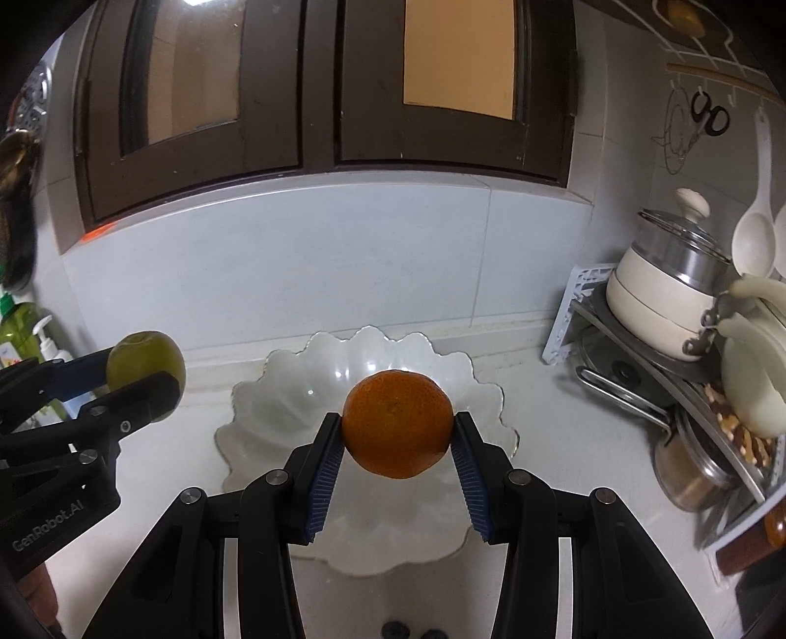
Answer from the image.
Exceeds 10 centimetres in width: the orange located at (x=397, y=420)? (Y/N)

N

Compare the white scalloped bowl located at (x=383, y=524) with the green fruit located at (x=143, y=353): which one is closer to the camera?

the green fruit

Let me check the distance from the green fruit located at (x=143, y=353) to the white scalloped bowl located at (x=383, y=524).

~23.9 centimetres

